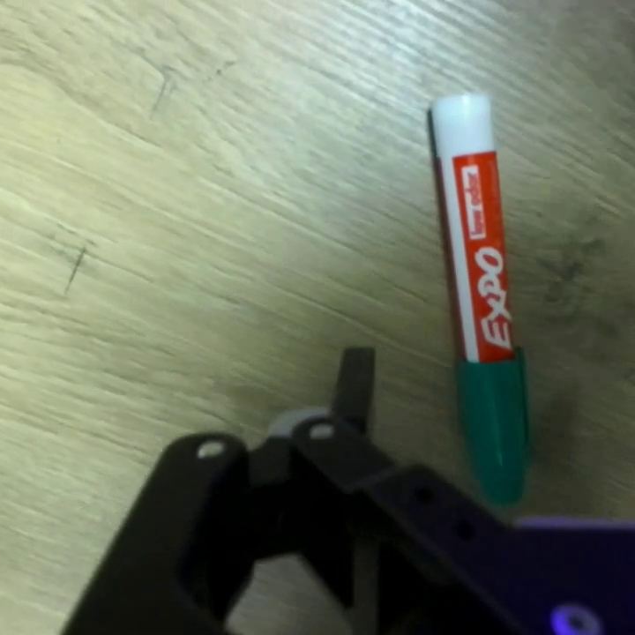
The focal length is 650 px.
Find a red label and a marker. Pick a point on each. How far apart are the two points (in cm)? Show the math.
Red label: pixel (475, 166), depth ≈ 19.6 cm
Marker: pixel (490, 364), depth ≈ 20.6 cm
Offset in the image plane ≈ 6.1 cm
Depth offset = 20.6 - 19.6 = 1.0 cm
Total distance = √(offset in the image plane² + depth offset²) = √(6.1² + 1.0²) = 6.2 cm
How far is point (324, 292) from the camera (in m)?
0.21
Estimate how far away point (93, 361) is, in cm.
21.5
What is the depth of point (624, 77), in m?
0.20
